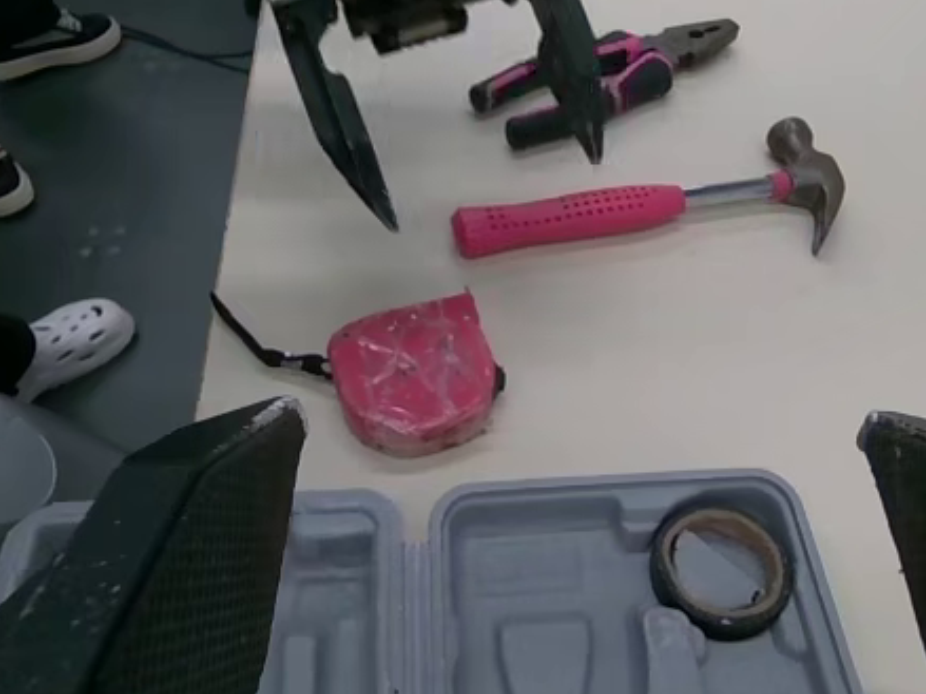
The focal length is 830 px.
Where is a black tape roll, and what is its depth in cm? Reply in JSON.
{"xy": [716, 515], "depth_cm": 26.6}
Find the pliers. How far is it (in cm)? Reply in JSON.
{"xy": [640, 66], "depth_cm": 40.7}
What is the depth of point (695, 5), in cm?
47.0
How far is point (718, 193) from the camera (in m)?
0.363
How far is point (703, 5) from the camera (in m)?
0.470
